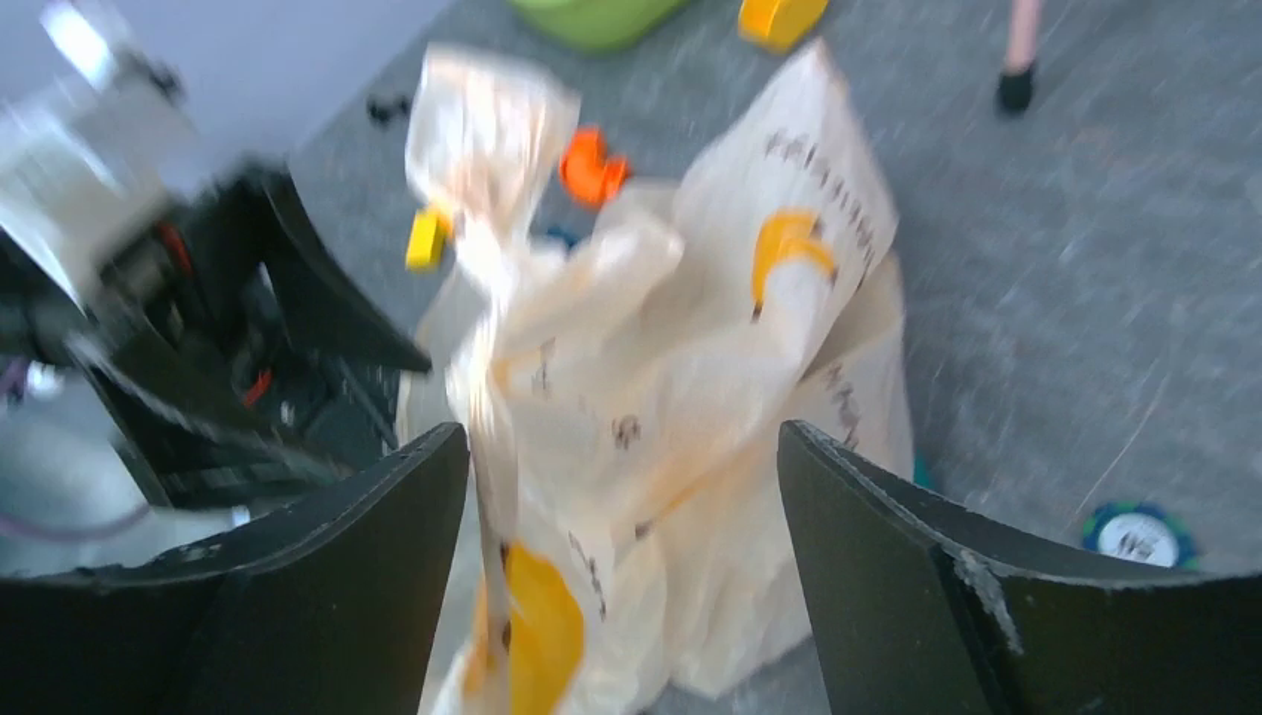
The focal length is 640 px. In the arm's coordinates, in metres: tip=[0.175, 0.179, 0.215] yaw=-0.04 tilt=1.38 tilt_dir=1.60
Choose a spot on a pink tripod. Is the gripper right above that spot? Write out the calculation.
Pink tripod: at (1014, 96)
Spot straight below the gripper: (780, 575)
Gap right in the image: about 0.172 m
Gap up in the image: about 0.263 m
Image right, in the arm's axes = (cos(yaw), sin(yaw)) = (cos(-0.04), sin(-0.04)) = (0.999, -0.040)
Image up, in the arm's axes = (-sin(yaw), cos(yaw)) = (0.040, 0.999)
Move = gap right * image right + gap up * image up = 0.172 * (0.999, -0.040) + 0.263 * (0.040, 0.999) = (0.182, 0.256) m
New position = tip + move = (0.175, 0.179) + (0.182, 0.256) = (0.357, 0.435) m
Length of the move = sqrt(0.182^2 + 0.256^2) = 0.314 m
Lined up (within 0.02 m)? 0.314 >= 0.02, so no
